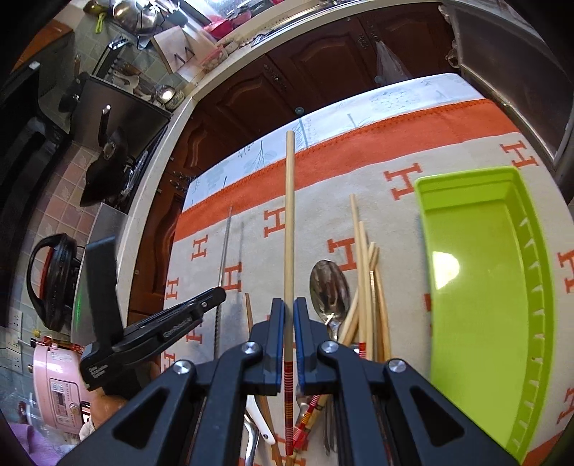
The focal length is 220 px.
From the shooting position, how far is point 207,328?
0.303 meters

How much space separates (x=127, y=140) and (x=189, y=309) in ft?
3.263

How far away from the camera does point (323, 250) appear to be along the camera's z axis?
0.246m

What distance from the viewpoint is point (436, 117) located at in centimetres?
21.3

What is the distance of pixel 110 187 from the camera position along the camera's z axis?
0.583 metres

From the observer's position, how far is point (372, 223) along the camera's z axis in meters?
0.224

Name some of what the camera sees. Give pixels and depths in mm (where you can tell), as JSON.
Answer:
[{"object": "black kettle", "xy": [53, 280]}, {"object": "pink appliance", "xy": [57, 386]}, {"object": "wooden chopstick", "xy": [288, 222]}, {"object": "metal spoon", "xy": [329, 286], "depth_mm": 203}, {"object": "green tray", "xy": [481, 286]}]

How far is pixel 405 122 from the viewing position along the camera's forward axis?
0.786 feet

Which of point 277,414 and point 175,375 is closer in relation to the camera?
point 175,375

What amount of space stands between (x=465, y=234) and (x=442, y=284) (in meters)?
0.055

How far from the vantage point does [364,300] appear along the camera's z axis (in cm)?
18.8

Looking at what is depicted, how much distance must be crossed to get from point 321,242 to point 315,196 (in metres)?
0.066

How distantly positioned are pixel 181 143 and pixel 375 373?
79.4cm

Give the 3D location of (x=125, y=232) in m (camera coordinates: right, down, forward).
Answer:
(-0.407, -0.037, 0.440)

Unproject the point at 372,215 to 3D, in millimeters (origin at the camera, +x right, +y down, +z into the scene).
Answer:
(93, -34, 227)

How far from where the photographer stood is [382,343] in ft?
0.569

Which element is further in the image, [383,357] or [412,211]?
[412,211]
